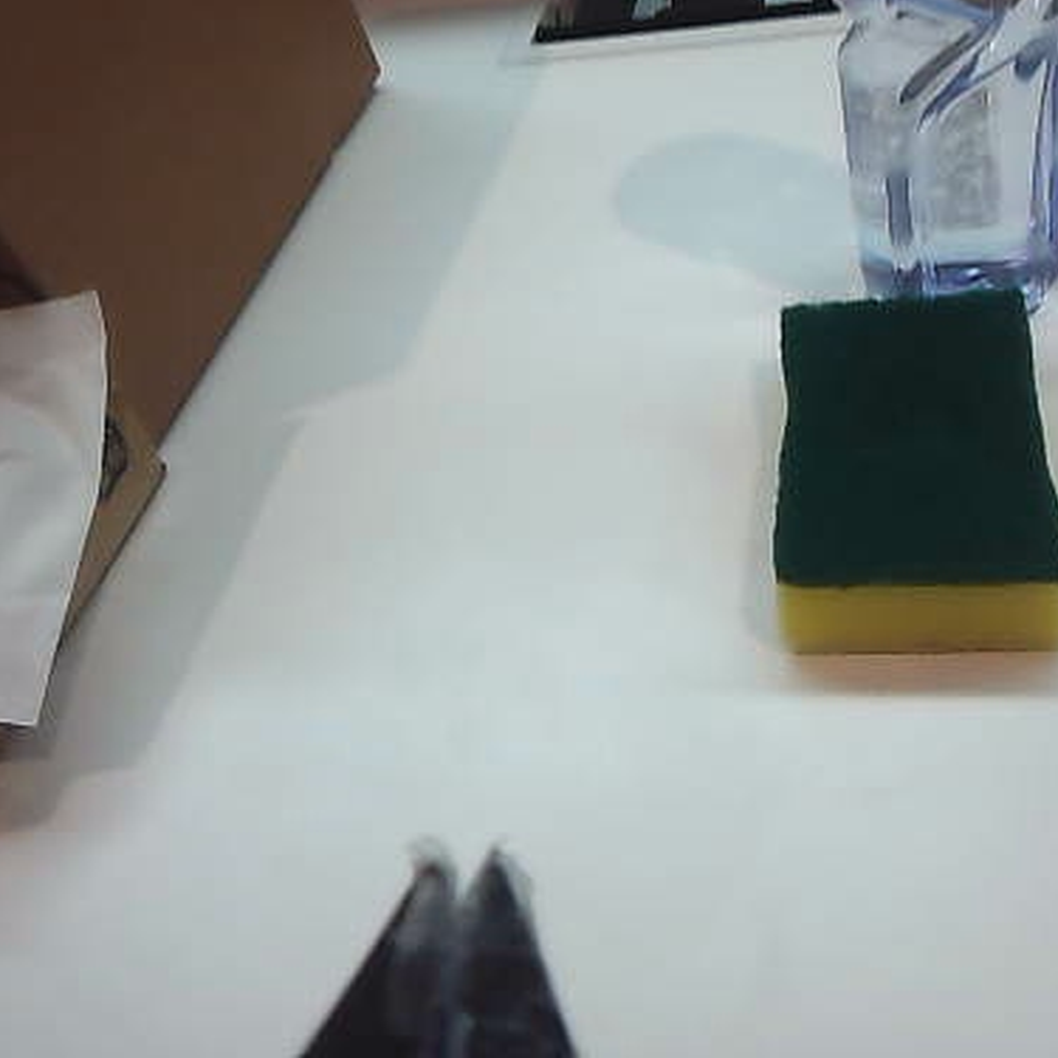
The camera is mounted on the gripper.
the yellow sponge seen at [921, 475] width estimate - 7 centimeters
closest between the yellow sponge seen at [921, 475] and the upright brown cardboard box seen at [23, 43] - The yellow sponge
